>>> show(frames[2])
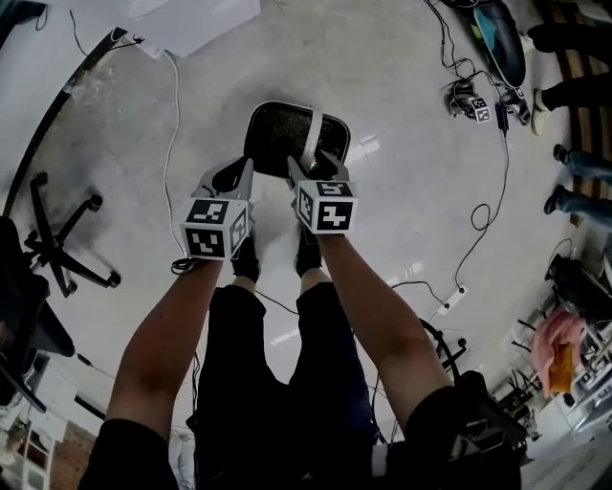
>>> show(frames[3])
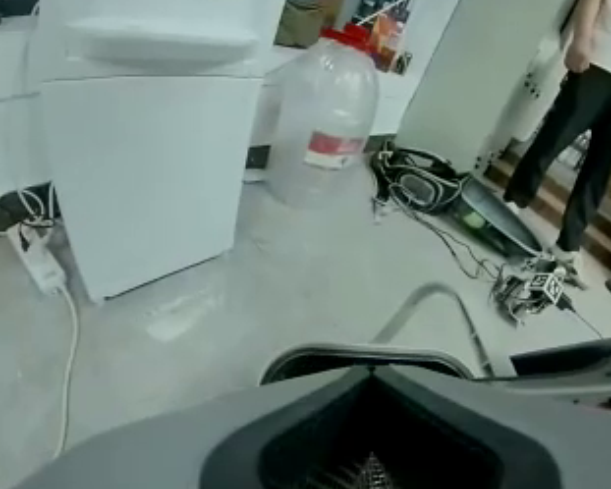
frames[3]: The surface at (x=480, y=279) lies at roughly 0.862 meters from the camera.
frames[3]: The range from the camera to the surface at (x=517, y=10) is 0.810 meters.
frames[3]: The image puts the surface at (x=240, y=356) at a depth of 0.535 meters.
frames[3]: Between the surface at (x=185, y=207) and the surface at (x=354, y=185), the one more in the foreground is the surface at (x=185, y=207).
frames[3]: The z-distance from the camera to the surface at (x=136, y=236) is 0.479 meters.
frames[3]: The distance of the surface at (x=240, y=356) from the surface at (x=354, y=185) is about 0.768 meters.
